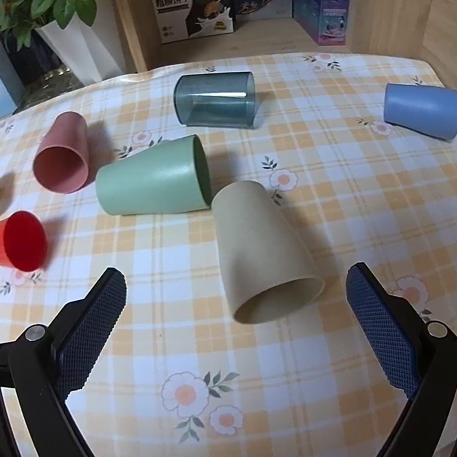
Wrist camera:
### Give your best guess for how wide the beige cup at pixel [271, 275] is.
Approx. 6.3 centimeters.

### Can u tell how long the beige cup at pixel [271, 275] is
Approx. 11.9 centimeters.

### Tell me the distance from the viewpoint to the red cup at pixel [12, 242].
Approx. 23.8 centimeters.

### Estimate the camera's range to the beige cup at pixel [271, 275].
Approx. 18.1 centimeters.

